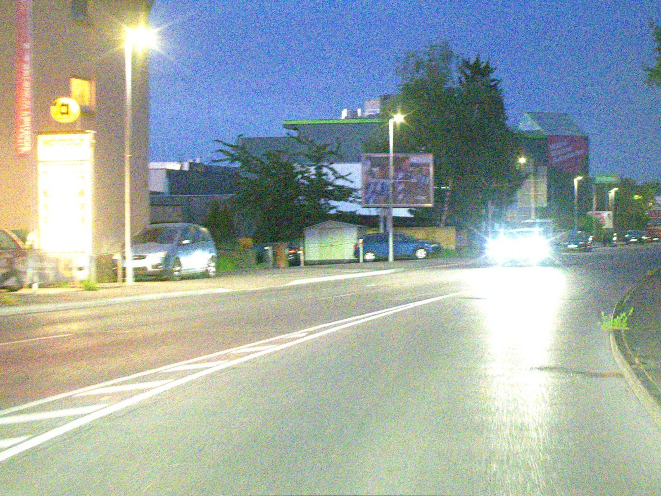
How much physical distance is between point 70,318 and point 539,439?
13.5 metres

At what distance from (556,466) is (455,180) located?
6961 cm

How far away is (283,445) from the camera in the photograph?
954 centimetres

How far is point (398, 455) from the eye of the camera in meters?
9.14

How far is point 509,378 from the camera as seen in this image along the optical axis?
13.7m

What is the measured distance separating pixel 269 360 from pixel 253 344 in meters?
1.99

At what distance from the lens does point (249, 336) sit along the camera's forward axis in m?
18.6

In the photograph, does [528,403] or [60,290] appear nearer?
[528,403]

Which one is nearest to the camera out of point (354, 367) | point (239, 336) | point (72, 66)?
point (354, 367)

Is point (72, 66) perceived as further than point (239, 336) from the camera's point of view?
Yes

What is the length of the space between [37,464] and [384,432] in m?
2.67

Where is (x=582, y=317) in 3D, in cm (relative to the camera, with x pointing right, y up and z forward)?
(394, -108, 2213)

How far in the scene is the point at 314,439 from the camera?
9.83 metres

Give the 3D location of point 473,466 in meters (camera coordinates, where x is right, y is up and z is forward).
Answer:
(0.88, -1.33, 8.69)

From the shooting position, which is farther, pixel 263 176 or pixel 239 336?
pixel 263 176

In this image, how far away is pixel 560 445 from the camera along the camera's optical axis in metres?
9.68

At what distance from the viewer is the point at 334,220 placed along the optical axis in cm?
7409

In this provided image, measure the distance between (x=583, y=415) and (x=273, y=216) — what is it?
61.6 metres

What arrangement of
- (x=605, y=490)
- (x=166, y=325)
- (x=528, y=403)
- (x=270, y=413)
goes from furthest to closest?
1. (x=166, y=325)
2. (x=528, y=403)
3. (x=270, y=413)
4. (x=605, y=490)

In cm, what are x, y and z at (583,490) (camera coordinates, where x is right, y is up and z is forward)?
(144, -137, 805)

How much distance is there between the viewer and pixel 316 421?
416 inches

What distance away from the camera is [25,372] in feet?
46.3

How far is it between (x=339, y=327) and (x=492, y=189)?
58.7 meters
